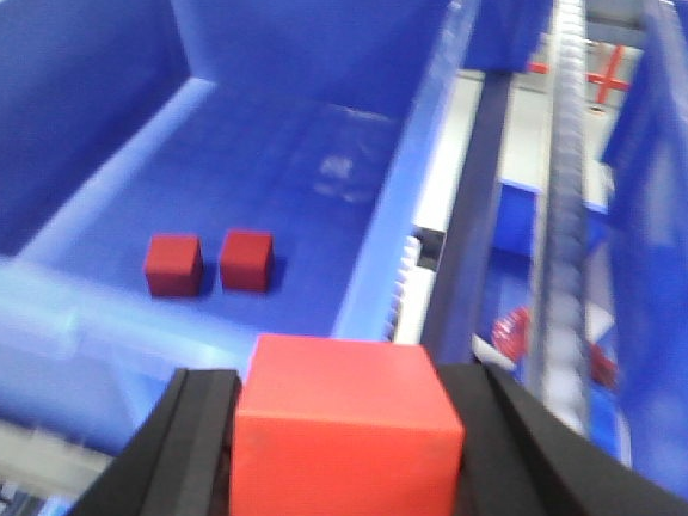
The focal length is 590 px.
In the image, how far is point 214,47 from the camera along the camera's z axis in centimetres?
66.4

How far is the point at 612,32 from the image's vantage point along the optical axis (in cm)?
106.8

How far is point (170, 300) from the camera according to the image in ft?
1.504

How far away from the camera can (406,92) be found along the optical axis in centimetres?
63.7

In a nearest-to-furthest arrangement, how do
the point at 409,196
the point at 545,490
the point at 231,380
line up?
the point at 545,490, the point at 231,380, the point at 409,196

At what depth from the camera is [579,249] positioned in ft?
1.820

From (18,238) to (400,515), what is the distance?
49.3 cm

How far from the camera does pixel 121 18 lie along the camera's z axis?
0.574 metres

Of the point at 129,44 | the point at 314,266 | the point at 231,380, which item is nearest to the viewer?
the point at 231,380

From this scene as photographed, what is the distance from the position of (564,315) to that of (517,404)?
1.418 feet

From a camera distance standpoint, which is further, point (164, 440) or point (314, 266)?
point (314, 266)

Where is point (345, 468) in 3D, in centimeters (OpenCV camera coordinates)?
(0.0, 3.1, 8.7)

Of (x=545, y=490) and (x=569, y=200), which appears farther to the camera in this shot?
(x=569, y=200)

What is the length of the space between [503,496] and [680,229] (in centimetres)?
34.2

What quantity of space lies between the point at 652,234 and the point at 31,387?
1.391ft

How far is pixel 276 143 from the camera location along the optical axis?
2.023ft

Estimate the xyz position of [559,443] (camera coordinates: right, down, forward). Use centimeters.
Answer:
(3.0, 2.6, 8.4)

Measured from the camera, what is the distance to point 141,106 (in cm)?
63.5

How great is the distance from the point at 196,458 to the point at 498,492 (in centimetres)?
4.3

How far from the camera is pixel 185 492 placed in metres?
0.079

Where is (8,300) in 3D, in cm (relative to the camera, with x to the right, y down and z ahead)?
(-14.1, 1.8, 24.8)

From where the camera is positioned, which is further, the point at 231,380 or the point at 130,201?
the point at 130,201
